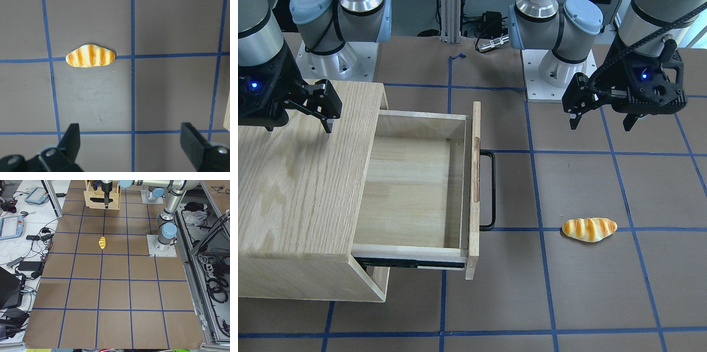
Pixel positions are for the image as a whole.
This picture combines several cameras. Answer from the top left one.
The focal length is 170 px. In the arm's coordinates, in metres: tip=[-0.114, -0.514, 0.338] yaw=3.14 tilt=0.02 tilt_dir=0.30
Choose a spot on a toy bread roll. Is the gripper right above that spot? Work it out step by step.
Toy bread roll: at (90, 56)
Where the gripper would land: (126, 74)
Error right in the image ≈ -0.095 m
Error up in the image ≈ 0.055 m
Image right, in the arm's axes = (cos(yaw), sin(yaw)) = (cos(3.14), sin(3.14)) = (-1.000, 0.002)
Image up, in the arm's axes = (-sin(yaw), cos(yaw)) = (-0.002, -1.000)
Move = error right * image right + error up * image up = -0.095 * (-1.000, 0.002) + 0.055 * (-0.002, -1.000) = (0.095, -0.055) m
Target = tip + move = (-0.114, -0.514) + (0.095, -0.055) = (-0.019, -0.569) m
Distance to move = sqrt(0.095^2 + (-0.055)^2) = 0.110 m
Lined up (within 0.02 m)? 0.110 >= 0.02, so no
